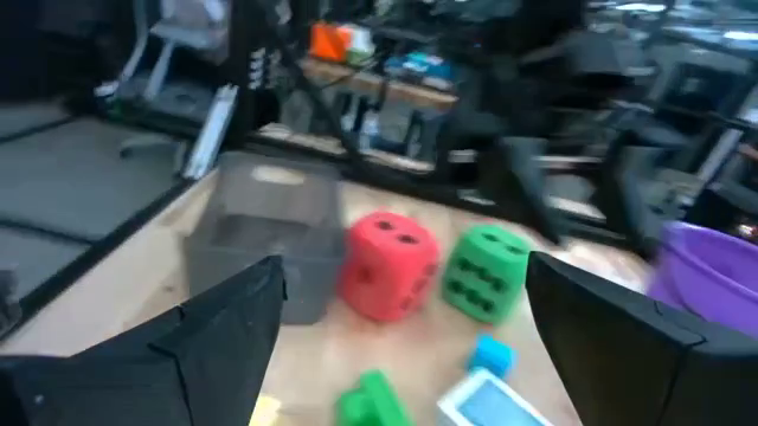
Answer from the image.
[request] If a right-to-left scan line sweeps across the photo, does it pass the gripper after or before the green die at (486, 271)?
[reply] after
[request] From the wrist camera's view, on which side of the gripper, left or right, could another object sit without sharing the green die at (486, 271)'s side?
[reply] left
